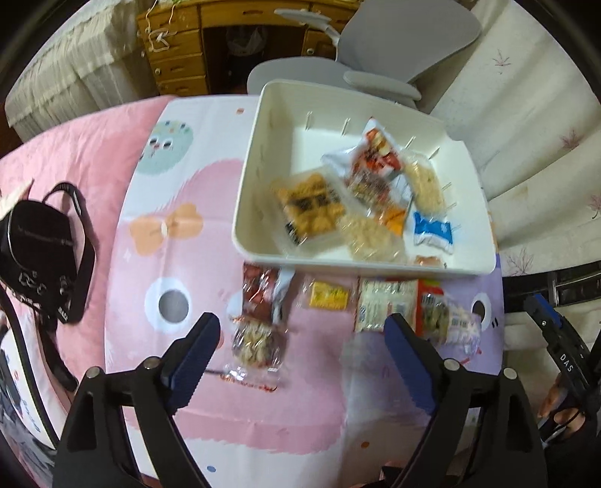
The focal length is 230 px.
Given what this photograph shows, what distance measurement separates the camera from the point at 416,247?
0.302 m

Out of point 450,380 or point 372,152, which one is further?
point 372,152

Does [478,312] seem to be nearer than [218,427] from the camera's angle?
No

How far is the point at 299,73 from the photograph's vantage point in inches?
25.61

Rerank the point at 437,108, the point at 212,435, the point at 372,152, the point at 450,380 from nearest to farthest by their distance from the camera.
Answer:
1. the point at 450,380
2. the point at 212,435
3. the point at 372,152
4. the point at 437,108

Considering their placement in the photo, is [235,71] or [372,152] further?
[235,71]

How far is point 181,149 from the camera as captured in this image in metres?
0.300

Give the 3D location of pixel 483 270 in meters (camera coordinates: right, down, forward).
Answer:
(0.222, 0.019, 0.214)

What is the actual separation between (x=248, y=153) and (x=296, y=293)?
16.4 cm

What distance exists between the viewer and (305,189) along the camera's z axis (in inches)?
10.01

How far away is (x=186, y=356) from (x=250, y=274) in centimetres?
16.2

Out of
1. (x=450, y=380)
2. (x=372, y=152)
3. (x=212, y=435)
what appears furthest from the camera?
(x=372, y=152)

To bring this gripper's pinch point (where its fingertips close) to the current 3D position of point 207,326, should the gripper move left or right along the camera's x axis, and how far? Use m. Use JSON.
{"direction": "left", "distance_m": 0.042}

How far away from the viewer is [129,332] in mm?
228

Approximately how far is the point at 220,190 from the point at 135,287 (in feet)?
0.570

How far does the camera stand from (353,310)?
0.273 meters

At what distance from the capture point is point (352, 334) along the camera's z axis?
10.45 inches

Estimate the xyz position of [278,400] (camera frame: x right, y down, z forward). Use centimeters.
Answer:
(-2.5, 17.2, 23.4)

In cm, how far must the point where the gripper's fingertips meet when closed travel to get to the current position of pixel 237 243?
8.7

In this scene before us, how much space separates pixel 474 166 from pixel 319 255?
457 mm

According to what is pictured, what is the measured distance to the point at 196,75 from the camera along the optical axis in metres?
0.879

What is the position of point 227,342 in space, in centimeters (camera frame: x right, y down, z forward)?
(-8.4, 10.1, 24.5)

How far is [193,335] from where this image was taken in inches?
3.47

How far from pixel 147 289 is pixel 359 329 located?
26.6 centimetres

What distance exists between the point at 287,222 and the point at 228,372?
0.609 ft

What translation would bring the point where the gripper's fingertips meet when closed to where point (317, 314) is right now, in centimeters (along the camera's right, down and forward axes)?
(2.1, 3.5, 13.6)

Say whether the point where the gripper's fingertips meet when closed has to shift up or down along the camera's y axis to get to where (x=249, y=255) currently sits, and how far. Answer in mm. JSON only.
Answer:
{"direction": "up", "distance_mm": 34}
